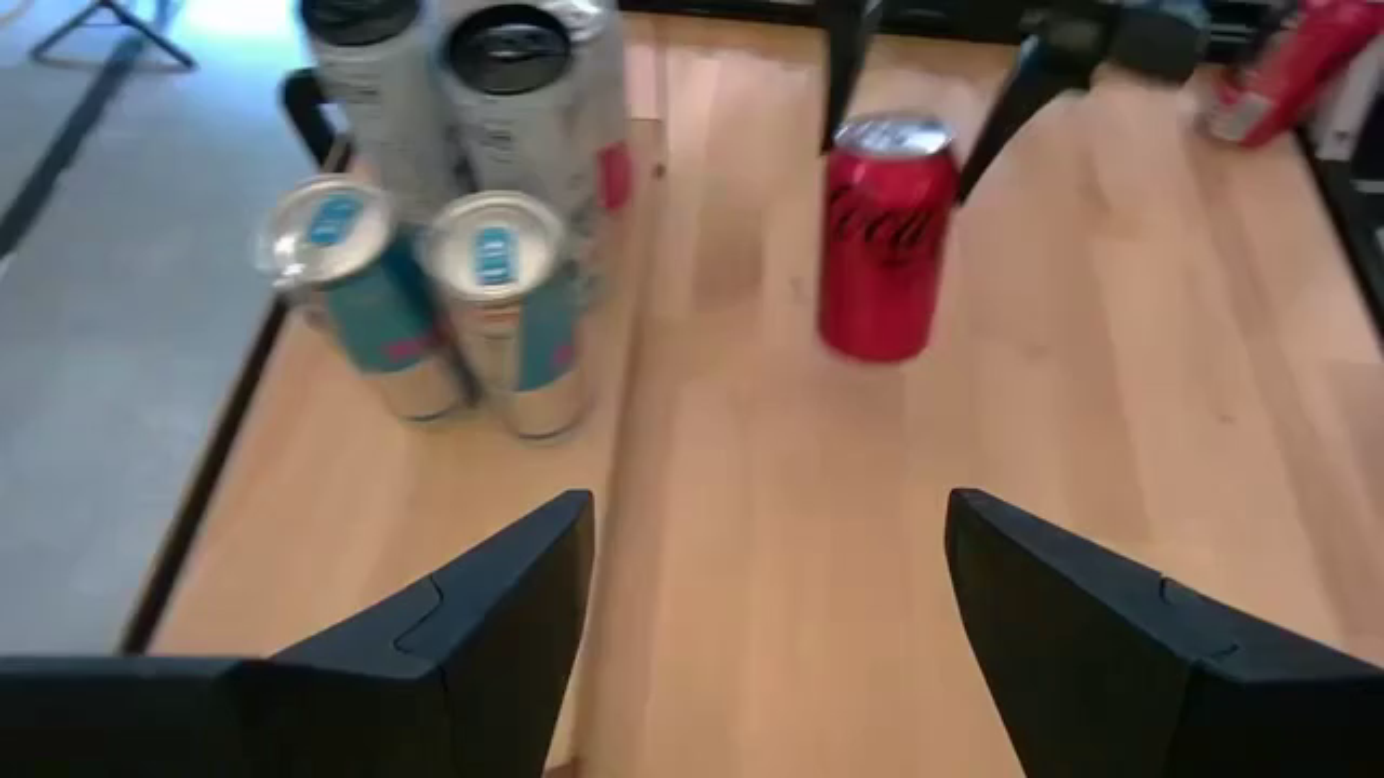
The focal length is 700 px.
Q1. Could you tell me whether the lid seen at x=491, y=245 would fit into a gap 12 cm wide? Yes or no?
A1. Yes.

